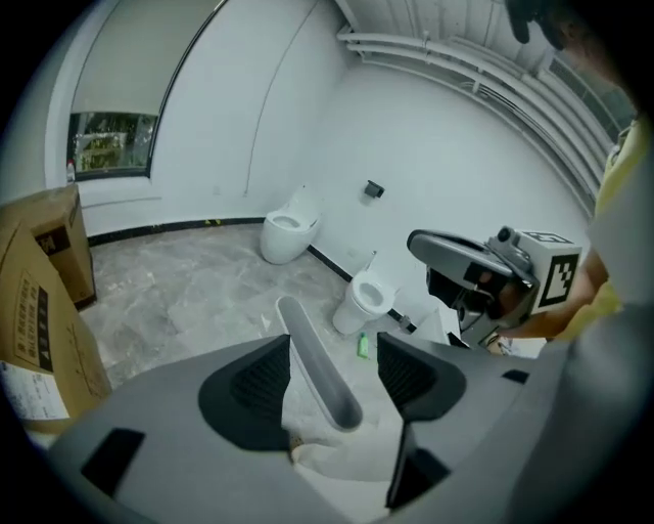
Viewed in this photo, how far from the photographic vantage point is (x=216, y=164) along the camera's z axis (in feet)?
3.473

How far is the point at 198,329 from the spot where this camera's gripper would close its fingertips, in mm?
1005

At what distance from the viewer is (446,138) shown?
3.351 feet

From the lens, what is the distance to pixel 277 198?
6.333ft

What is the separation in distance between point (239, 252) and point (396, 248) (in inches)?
56.01

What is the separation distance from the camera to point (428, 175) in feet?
3.948

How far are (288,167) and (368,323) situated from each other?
200.3 cm

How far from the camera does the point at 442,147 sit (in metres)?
1.064

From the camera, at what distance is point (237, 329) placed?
0.815 metres

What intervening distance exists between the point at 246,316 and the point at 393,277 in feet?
3.769

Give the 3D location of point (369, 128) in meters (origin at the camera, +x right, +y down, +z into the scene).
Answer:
(0.431, -1.407, 1.311)

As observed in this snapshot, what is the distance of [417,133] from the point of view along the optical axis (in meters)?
1.130

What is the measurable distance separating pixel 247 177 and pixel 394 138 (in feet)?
5.139

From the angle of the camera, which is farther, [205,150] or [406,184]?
[406,184]

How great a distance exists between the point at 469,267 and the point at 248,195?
76.21 inches

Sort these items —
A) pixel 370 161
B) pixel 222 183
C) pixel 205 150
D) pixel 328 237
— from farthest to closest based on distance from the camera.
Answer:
1. pixel 328 237
2. pixel 370 161
3. pixel 222 183
4. pixel 205 150

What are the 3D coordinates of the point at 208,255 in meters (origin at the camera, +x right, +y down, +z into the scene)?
(-1.017, -0.047, 1.117)

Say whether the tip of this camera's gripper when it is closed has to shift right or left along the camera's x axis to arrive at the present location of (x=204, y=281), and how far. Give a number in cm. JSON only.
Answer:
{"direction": "left", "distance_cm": 89.5}

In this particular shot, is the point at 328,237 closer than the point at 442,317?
No

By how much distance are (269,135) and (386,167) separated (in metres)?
1.235

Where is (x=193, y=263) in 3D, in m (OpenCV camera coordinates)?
(-1.052, 0.021, 0.976)

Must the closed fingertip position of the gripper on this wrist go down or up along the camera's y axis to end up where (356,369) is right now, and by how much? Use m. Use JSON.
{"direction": "down", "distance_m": 0.702}

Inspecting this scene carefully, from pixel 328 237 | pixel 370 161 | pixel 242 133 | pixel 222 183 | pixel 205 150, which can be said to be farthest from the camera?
pixel 328 237

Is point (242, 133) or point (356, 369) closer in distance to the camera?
point (356, 369)

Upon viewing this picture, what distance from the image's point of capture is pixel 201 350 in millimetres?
614

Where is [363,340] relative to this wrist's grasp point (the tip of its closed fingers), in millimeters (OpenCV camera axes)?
(262, 569, 1003)

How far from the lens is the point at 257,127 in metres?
1.103
